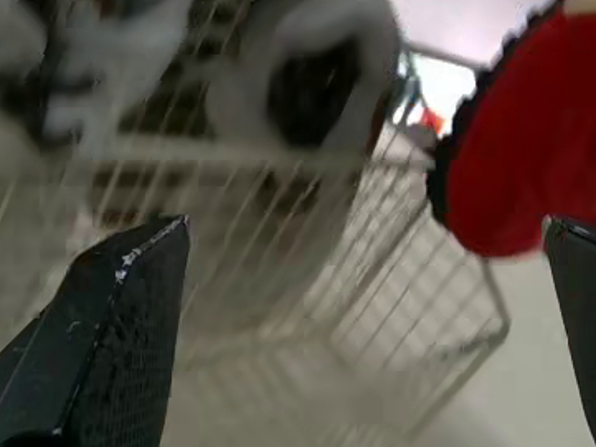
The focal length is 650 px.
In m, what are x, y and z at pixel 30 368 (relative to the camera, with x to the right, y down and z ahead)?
(-0.026, 0.014, 0.065)

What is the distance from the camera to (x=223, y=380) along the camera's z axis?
1.086 feet

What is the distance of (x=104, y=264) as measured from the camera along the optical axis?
0.254 feet

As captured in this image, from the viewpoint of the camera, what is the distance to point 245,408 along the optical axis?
1.064 feet

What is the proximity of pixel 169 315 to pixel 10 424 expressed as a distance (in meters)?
0.034

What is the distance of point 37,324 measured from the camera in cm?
7.0

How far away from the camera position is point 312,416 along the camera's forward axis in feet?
1.127

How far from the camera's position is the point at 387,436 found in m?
0.361

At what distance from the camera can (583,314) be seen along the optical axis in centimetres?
9.0

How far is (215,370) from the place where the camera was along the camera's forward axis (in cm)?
33.3

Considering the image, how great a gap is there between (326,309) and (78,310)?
0.353 meters

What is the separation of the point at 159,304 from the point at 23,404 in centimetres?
2.7

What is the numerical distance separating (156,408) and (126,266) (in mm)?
20

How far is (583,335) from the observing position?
90 mm

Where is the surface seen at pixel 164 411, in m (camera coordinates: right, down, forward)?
(-0.018, 0.025, 0.090)

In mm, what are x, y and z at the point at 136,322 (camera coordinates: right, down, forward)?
(-19, 11, 77)
